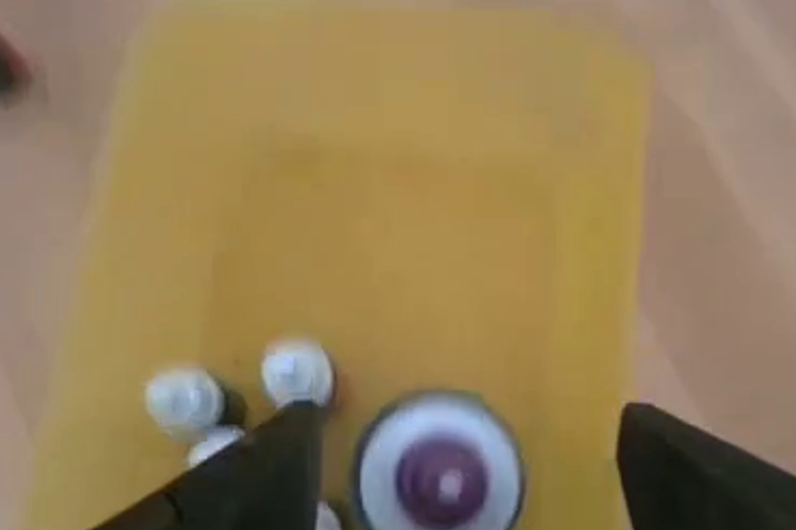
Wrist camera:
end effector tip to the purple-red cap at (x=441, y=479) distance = 0.4 inches
